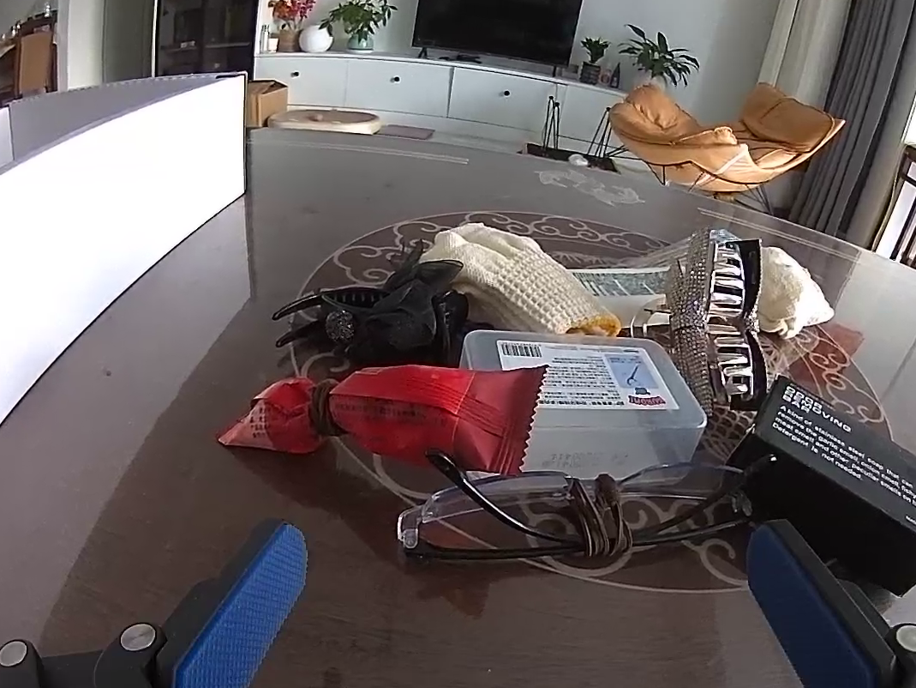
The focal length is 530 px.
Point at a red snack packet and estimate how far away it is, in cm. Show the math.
Pixel: (395, 411)
Edge pixels: (381, 454), (382, 367)
Span in pixels = √((382 − 381)² + (454 − 367)²) = 87 px
Physical span ≈ 2.7 cm
Depth = focal length × physical span / span in pixels = 530 × 2.7 / 87 = 16.4 cm
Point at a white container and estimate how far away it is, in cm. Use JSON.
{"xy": [619, 411], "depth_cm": 18.8}
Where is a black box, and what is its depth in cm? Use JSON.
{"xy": [861, 499], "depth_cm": 16.7}
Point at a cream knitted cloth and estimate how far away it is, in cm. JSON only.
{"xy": [509, 279], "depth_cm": 24.5}
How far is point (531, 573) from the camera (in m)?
0.165
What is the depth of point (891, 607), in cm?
16.6
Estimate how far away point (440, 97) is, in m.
2.510
